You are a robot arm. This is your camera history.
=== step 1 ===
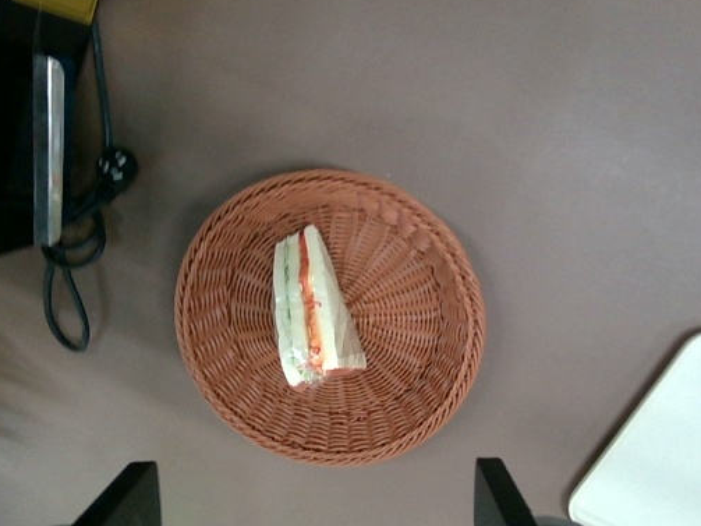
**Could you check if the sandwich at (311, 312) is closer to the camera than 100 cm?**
Yes.

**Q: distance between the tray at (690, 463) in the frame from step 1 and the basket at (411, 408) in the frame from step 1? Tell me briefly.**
Best guess: 30.8 cm.

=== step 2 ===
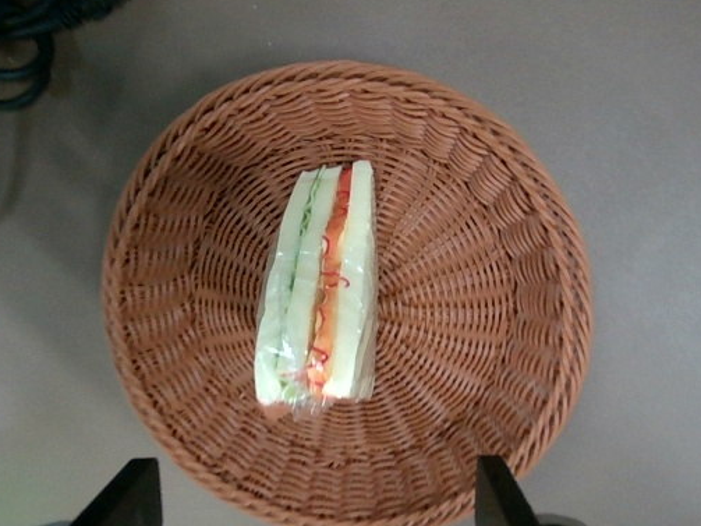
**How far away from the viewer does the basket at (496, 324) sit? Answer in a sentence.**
I'd estimate 34.4 cm.

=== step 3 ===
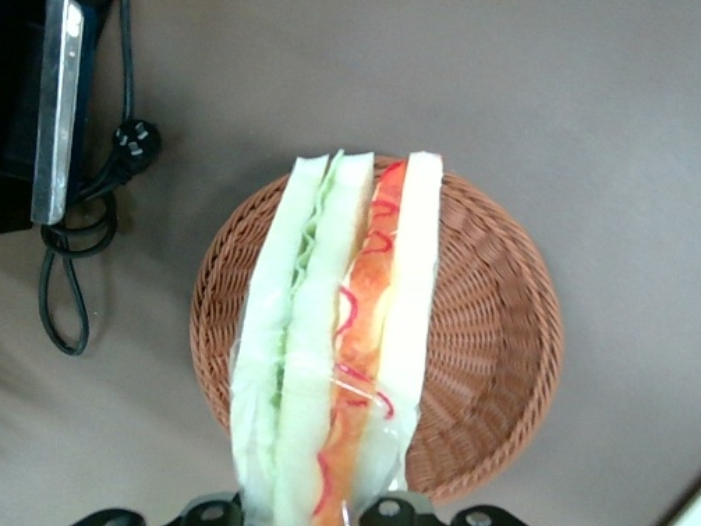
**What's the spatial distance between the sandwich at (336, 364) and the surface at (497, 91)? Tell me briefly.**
35.7 cm or so.

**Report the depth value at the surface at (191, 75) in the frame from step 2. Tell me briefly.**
About 36.2 cm from the camera.

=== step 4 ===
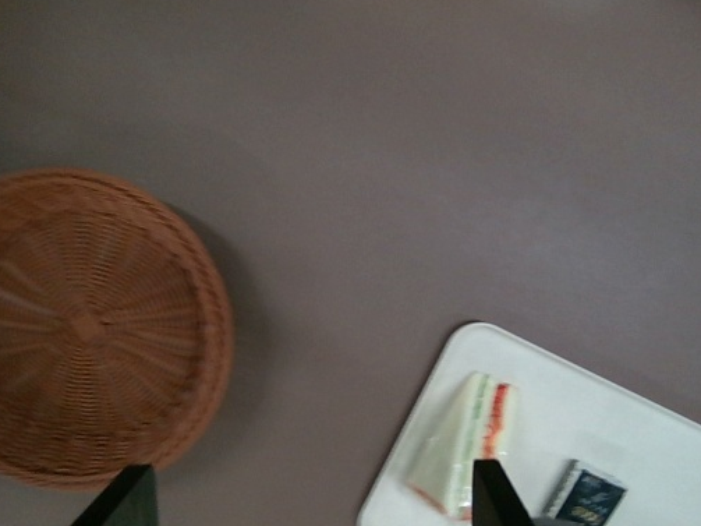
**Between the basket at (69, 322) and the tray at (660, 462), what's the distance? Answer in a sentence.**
The distance is about 61.4 cm.

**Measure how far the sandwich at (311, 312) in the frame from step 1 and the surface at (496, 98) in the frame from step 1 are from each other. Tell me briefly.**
About 25.4 cm apart.

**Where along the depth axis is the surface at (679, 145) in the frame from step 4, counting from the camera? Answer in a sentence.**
The camera is 51.0 cm from the surface at (679, 145) in the frame from step 4.

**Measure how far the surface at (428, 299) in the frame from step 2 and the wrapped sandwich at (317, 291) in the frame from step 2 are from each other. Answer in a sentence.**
That's roughly 9.6 cm.

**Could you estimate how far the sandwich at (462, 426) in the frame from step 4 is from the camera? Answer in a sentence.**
I'd say 53.8 cm.

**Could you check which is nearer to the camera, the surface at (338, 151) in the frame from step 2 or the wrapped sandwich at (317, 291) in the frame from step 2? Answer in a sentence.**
The wrapped sandwich at (317, 291) in the frame from step 2 is closest.

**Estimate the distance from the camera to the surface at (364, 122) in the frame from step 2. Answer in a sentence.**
The surface at (364, 122) in the frame from step 2 sits about 32.2 cm away.

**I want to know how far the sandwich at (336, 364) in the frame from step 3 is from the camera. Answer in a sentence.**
The depth is 12.3 cm.

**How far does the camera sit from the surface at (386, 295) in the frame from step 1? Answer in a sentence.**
Its depth is about 52.9 cm.

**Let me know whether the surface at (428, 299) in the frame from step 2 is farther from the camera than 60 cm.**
No.

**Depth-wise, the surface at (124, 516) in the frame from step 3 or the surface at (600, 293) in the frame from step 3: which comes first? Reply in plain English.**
The surface at (124, 516) in the frame from step 3, it seems.

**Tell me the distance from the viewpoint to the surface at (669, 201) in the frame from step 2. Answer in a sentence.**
The surface at (669, 201) in the frame from step 2 sits about 32.5 cm away.

